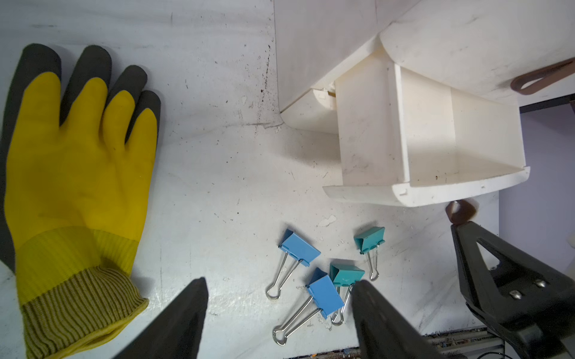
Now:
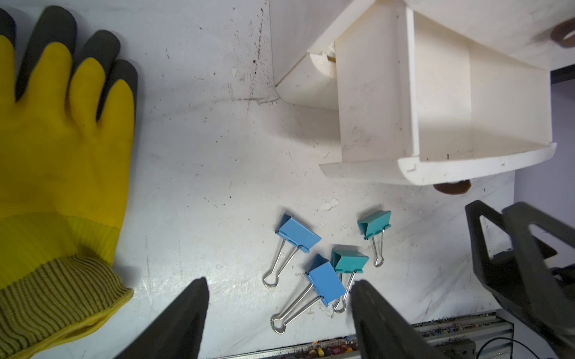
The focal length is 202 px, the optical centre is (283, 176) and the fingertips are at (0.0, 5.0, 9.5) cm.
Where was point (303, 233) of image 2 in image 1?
[304, 247]
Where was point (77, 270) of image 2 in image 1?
[102, 280]
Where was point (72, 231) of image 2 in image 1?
[96, 243]
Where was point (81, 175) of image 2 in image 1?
[108, 192]
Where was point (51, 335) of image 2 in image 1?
[76, 341]
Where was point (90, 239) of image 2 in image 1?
[112, 251]
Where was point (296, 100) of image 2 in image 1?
[298, 125]
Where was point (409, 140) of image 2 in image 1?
[400, 169]
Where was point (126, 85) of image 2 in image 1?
[152, 113]
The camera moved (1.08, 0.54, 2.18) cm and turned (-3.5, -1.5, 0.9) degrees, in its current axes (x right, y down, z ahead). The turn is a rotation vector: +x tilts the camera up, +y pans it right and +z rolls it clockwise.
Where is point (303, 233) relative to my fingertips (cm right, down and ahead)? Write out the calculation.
In image 1: (304, 247)
Lens distortion: small
Corrected for the turn = (304, 247) rotated by (3.5, 1.5, -0.9) degrees = (310, 233)
Disparity in x = 310 - 303 = 7 px, too small to triangulate
Depth ~ 24.4 cm
Right of the camera ~ 2.4 cm
Down from the camera ~ 6.4 cm
From the fingertips = (right, down, depth) - fingertips = (2.4, 6.4, 24.4) - (0.0, 5.0, 9.5) = (2.4, 1.4, 14.9) cm
If I closed now, would that point be between the fingertips? no
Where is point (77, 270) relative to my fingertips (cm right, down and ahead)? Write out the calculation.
In image 1: (102, 280)
Lens distortion: small
Corrected for the turn = (102, 280) rotated by (3.5, 1.5, -0.9) degrees = (118, 265)
Disparity in x = 118 - 77 = 41 px
Pixels from centre = 118 - 283 = -165 px
Depth = (focal length * move right - pixels from centre * move ahead) / disparity = (202 * 1.08 - (-165) * 2.18) / 41 = (218.16 - (-359.7)) / 41 = 577.86 / 41 = 14.1 cm
Right of the camera ~ -14.5 cm
Down from the camera ~ 6.2 cm
From the fingertips = (right, down, depth) - fingertips = (-14.5, 6.2, 14.1) - (0.0, 5.0, 9.5) = (-14.5, 1.2, 4.6) cm
If I closed now, would that point be between the fingertips? no
